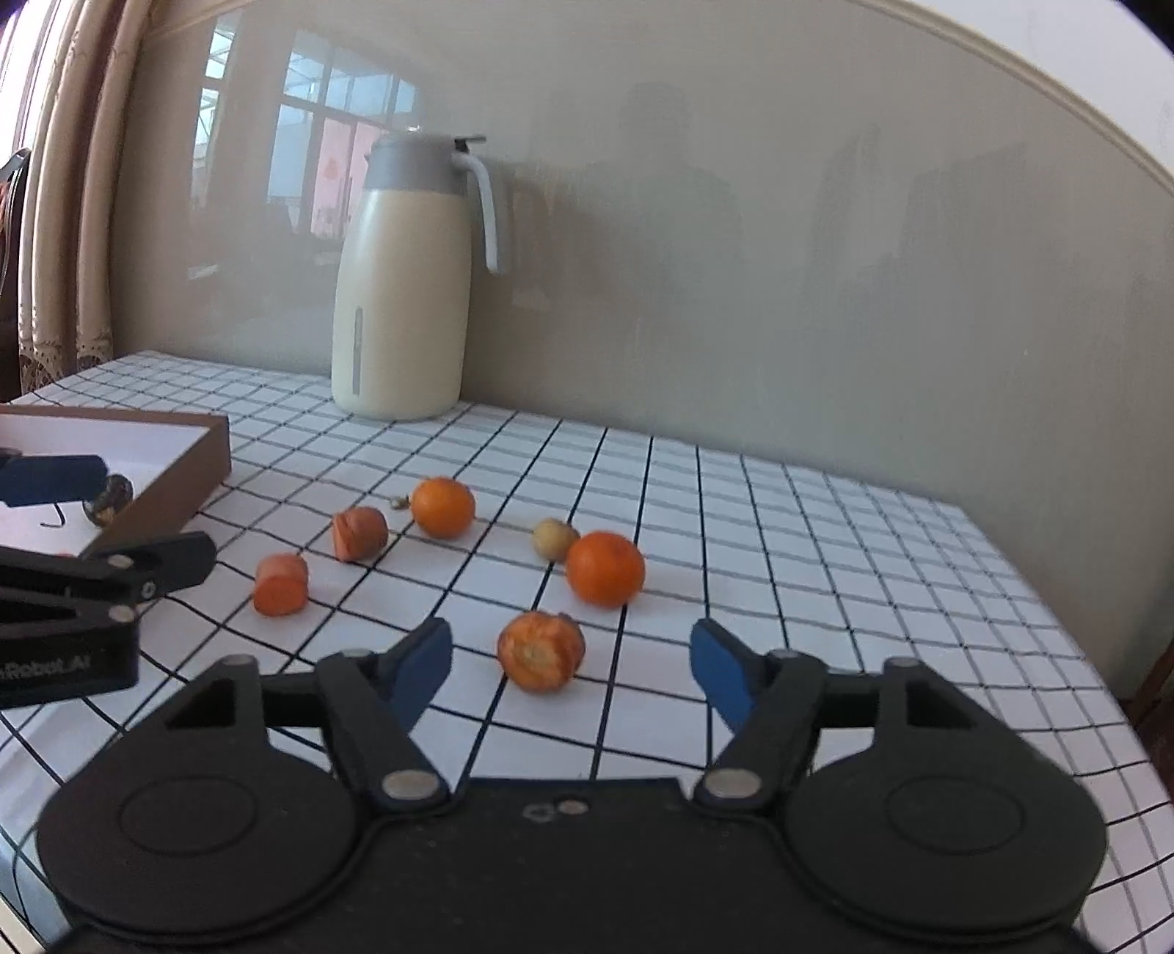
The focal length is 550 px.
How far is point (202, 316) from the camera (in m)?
0.607
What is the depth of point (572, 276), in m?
0.524
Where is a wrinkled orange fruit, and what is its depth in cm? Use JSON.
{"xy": [442, 501], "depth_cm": 32.0}
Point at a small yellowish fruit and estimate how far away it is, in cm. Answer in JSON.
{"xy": [552, 538], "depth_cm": 32.1}
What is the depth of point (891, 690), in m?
0.075
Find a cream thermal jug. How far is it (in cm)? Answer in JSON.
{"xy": [401, 299], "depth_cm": 44.5}
